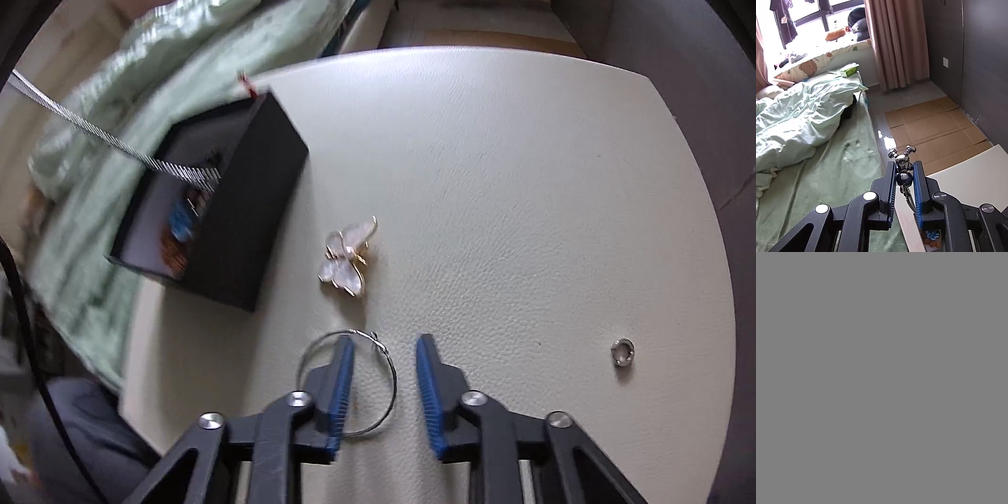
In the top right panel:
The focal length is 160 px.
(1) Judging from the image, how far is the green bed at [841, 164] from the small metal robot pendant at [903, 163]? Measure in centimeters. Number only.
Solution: 50.0
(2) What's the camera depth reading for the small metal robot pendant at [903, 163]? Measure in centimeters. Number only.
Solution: 13.4
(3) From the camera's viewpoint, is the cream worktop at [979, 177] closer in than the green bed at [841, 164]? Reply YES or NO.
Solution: YES
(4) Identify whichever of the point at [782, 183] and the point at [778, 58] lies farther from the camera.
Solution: point at [778, 58]
